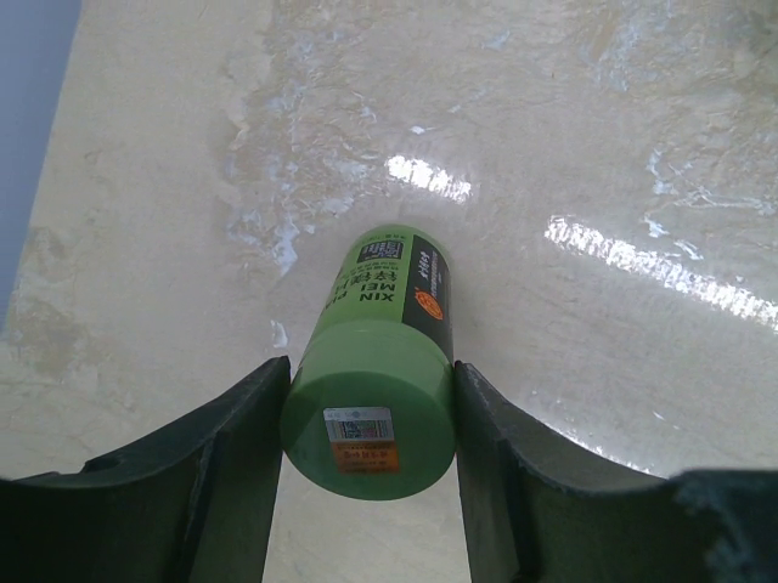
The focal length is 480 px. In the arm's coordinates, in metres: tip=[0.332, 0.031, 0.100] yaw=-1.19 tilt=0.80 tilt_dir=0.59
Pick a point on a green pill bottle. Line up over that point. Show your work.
Green pill bottle: pixel (383, 364)
Where the gripper would land: (370, 373)
Gap right in the picture ≈ 0.010 m
Gap up in the picture ≈ 0.009 m
Picture right, in the arm's axes = (cos(yaw), sin(yaw)) = (cos(-1.19), sin(-1.19)) = (0.372, -0.928)
Picture up, in the arm's axes = (-sin(yaw), cos(yaw)) = (0.928, 0.372)
Move = gap right * picture right + gap up * picture up = 0.010 * (0.372, -0.928) + 0.009 * (0.928, 0.372) = (0.012, -0.006) m
Target = tip + move = (0.332, 0.031) + (0.012, -0.006) = (0.344, 0.025) m
Distance to move = sqrt(0.012^2 + (-0.006)^2) = 0.013 m
Lined up to begin with (within 0.02 m)? 0.013 < 0.02, so yes
